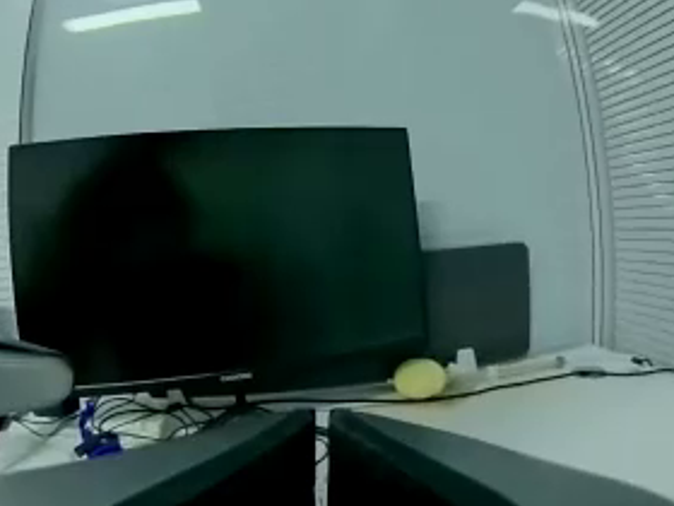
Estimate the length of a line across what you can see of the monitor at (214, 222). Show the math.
Physical size ~ 38.0 cm
Endpoints: (210, 130), (223, 393)
Size in pixels = sqrt((223 - 210)**2 + (393 - 130)**2) = 263 px
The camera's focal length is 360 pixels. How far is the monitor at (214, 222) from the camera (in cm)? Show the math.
Distance from the camera = focal length * physical size / size in pixels = 360 * 38.0 / 263 = 52.0 cm
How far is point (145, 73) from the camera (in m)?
0.681
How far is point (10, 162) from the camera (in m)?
0.426
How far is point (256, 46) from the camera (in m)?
0.697
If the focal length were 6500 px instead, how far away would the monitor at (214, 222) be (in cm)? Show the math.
Distance from the camera = focal length * physical size / size in pixels = 6500 * 38.0 / 263 = 939.2 cm
